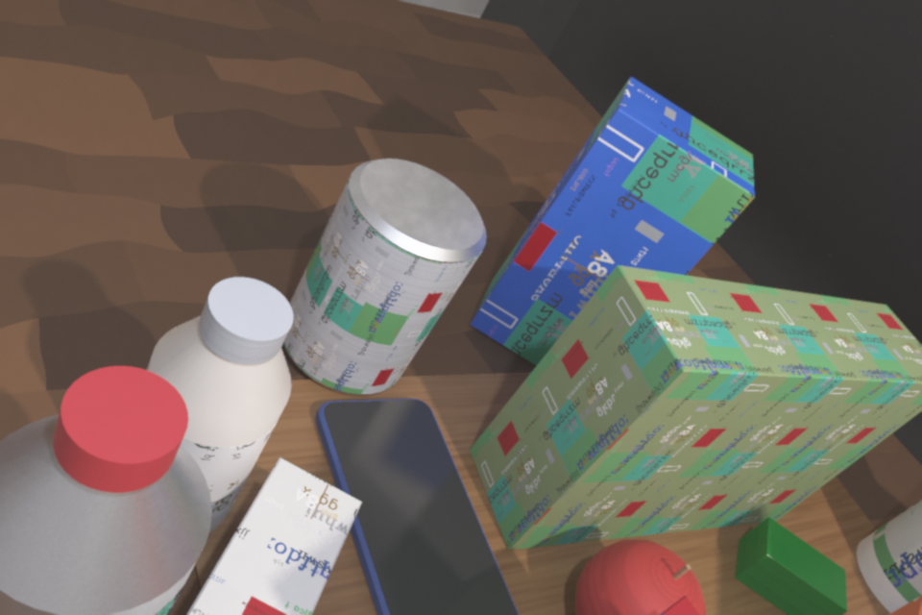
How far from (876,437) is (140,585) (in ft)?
1.362

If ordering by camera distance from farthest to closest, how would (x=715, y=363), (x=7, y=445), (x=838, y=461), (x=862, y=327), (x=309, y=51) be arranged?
(x=309, y=51) → (x=838, y=461) → (x=862, y=327) → (x=715, y=363) → (x=7, y=445)

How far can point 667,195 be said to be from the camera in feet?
1.441

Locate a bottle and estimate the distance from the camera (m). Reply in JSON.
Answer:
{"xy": [102, 502], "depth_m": 0.200}

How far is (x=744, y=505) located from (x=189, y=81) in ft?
1.548

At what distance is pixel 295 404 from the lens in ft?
1.348

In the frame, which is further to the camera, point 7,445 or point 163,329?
point 163,329

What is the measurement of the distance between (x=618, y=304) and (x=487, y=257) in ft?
0.810

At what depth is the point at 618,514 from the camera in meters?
0.422

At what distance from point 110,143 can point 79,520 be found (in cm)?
34.8

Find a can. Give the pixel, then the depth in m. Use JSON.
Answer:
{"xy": [381, 275], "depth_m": 0.374}

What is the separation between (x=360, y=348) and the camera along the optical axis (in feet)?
1.325

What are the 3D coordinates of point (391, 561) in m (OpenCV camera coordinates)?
(-0.032, 0.115, 0.363)

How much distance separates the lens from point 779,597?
0.467m

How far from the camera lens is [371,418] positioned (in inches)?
16.41

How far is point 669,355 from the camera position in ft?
1.079

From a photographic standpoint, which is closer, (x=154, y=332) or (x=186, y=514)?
(x=186, y=514)

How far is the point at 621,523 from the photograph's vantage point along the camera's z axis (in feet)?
1.422

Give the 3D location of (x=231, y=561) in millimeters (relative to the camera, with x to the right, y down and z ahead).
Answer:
(-82, 91, 286)
